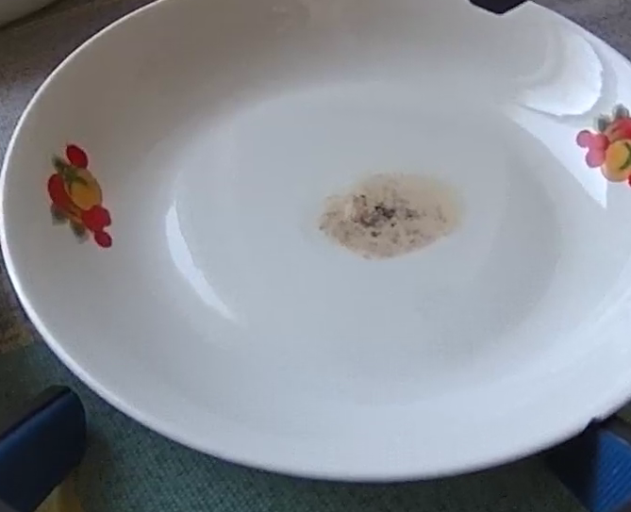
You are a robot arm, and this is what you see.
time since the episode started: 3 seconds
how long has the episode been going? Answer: 3 seconds
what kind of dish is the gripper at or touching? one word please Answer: plate
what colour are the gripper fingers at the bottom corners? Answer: dark blue and black
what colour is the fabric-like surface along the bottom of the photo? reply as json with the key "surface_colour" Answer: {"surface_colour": "green"}
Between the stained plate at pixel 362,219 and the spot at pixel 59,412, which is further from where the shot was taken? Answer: stained plate at pixel 362,219
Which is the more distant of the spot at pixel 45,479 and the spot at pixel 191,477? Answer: spot at pixel 191,477
